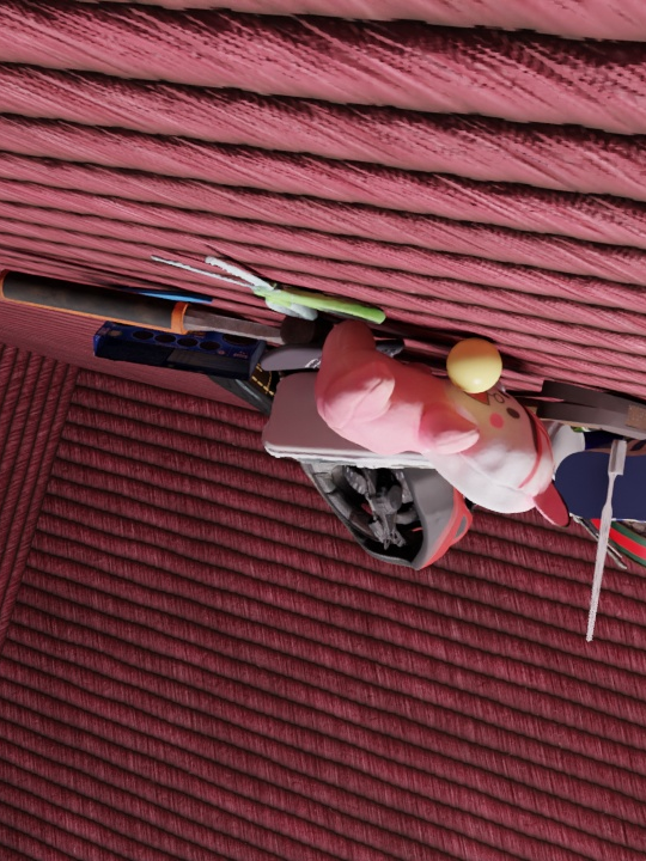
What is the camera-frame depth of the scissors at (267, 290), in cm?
79.3
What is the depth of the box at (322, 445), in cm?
96.9
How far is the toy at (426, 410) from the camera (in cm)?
84.7
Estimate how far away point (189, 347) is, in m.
1.037
